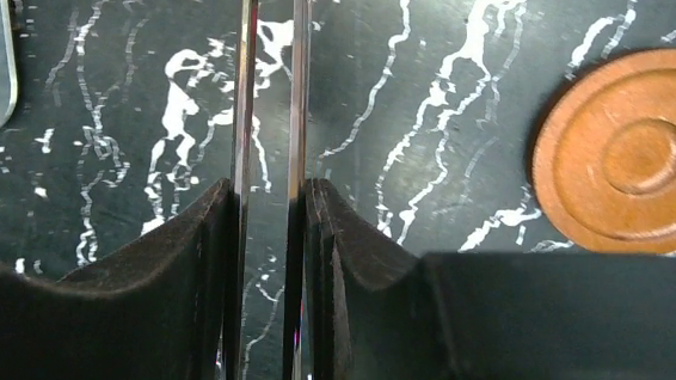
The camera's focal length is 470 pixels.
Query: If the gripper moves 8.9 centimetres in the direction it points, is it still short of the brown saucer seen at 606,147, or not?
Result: No.
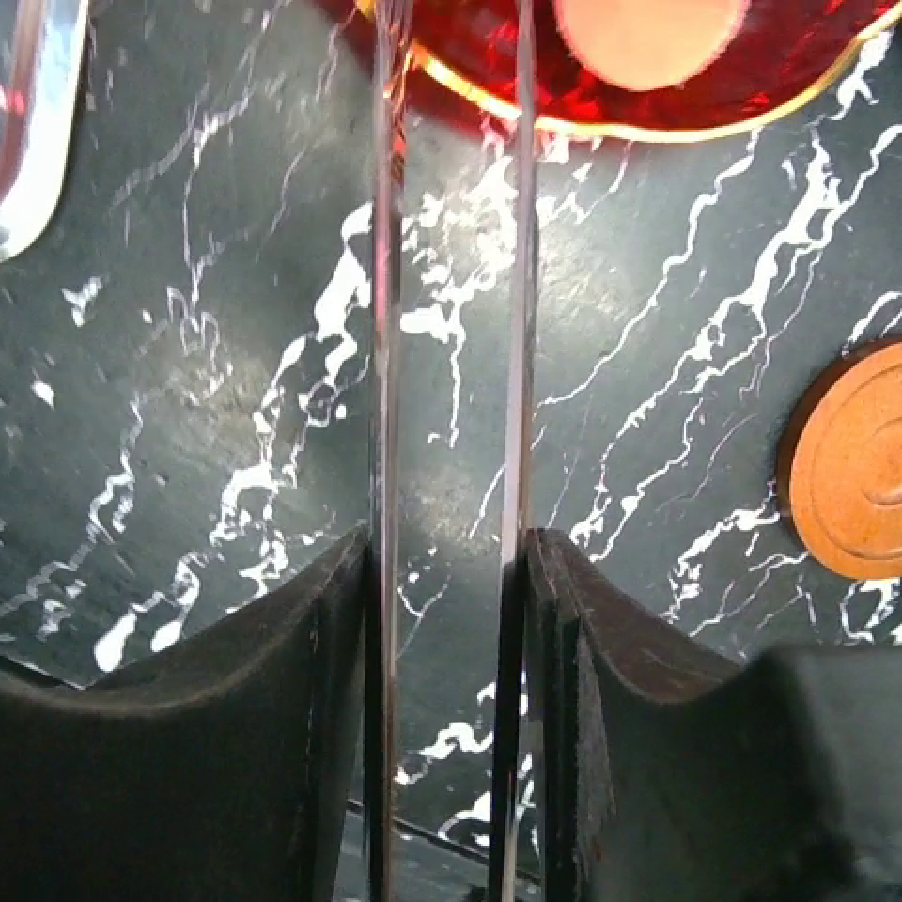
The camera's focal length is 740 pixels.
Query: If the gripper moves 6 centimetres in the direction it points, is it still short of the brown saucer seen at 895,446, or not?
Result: Yes.
